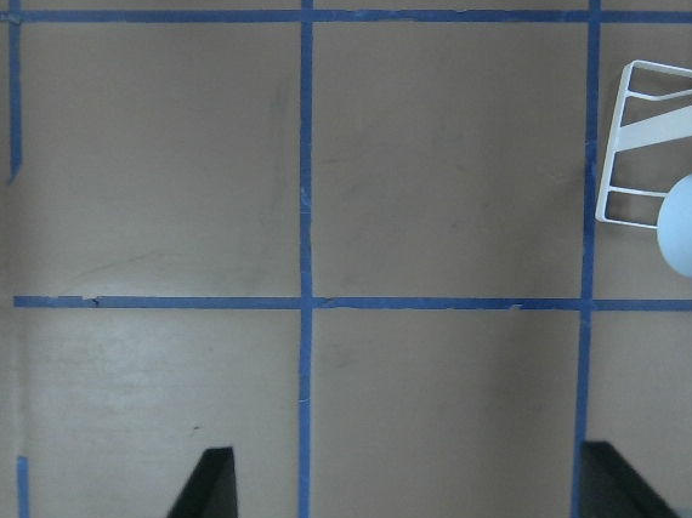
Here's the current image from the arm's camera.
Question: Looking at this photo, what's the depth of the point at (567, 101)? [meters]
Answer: 0.461m.

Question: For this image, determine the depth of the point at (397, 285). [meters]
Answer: 0.479m.

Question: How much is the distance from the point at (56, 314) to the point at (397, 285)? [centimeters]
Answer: 29.2cm.

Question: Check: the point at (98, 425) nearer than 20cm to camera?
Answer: No.

